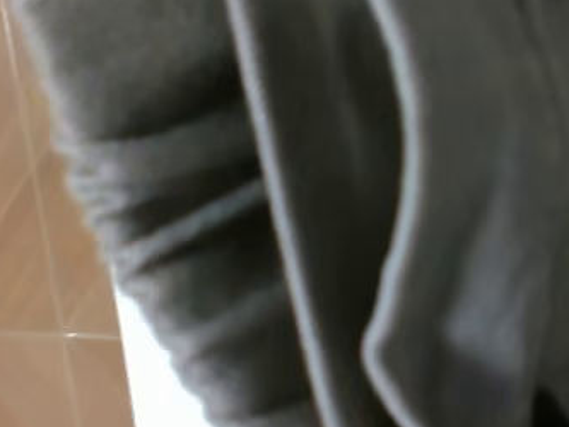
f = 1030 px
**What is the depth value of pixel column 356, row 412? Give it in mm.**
93

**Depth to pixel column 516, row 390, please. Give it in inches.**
4.0

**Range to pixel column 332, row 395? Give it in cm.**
9.2

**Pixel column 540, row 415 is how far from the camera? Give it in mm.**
112

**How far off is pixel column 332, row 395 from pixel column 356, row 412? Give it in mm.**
3

